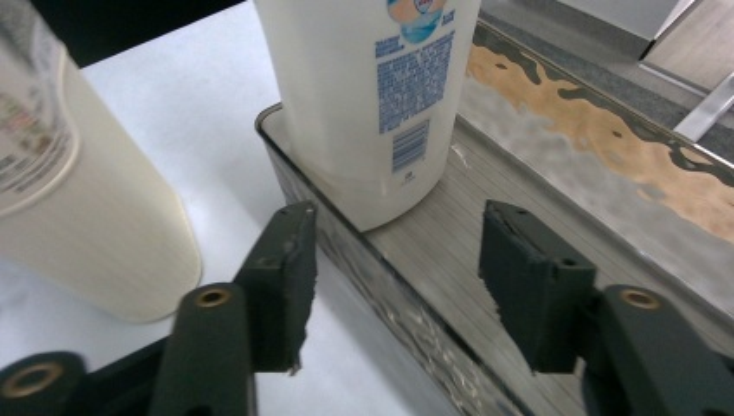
Prompt: What's the range from the camera to the surface at 184,217?
Response: approximately 0.239 m

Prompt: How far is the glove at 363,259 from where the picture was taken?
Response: not in frame

Prompt: Does this frame include the white bottle?
Response: yep

Prompt: For this image, determine the depth of the metal tray at 554,200.
Response: approximately 0.249 m

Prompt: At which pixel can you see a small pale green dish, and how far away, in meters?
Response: not in view

